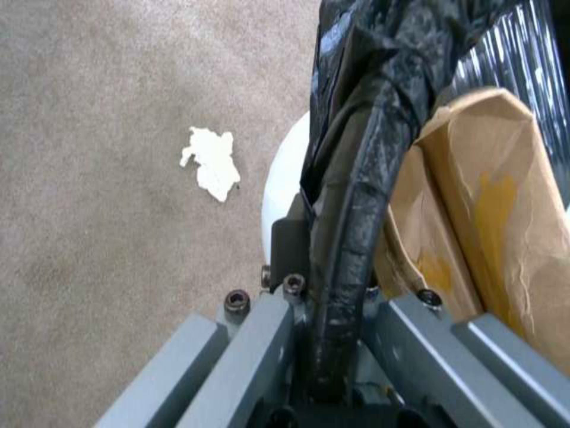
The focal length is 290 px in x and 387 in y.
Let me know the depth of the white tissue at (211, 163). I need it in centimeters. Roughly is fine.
About 52cm from the camera.
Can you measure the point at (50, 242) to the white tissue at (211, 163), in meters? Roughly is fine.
Approximately 0.25m.
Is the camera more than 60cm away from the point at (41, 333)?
Nope.
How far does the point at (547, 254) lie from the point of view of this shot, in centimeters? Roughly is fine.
Close to 11cm.
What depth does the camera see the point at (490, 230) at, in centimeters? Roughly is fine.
13cm from the camera.
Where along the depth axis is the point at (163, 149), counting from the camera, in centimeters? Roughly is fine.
It's about 50cm away.
